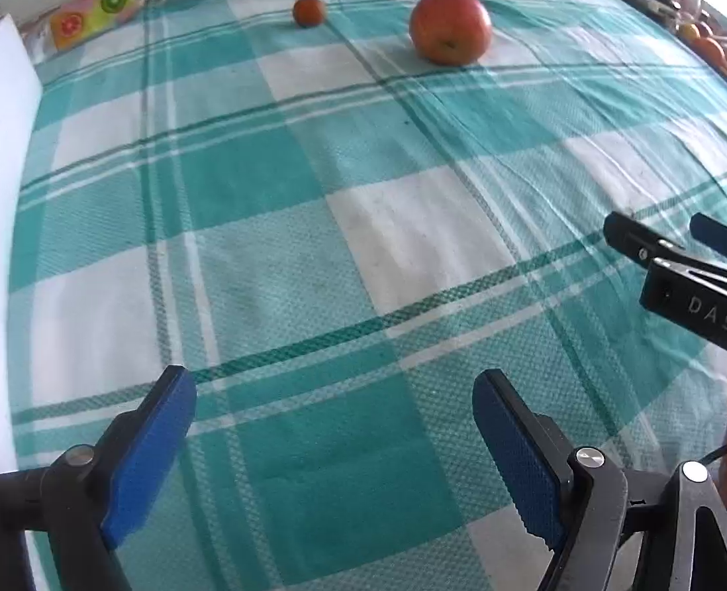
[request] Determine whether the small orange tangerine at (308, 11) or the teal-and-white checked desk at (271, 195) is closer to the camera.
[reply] teal-and-white checked desk
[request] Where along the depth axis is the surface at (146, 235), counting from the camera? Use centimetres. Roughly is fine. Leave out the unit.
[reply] 20
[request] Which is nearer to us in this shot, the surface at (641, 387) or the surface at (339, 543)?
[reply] surface at (339, 543)
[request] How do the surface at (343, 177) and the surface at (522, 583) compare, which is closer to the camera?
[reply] surface at (522, 583)
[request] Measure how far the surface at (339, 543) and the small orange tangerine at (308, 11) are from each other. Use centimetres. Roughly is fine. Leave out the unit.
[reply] 40
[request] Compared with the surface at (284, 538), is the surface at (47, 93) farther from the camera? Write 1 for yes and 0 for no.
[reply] 1
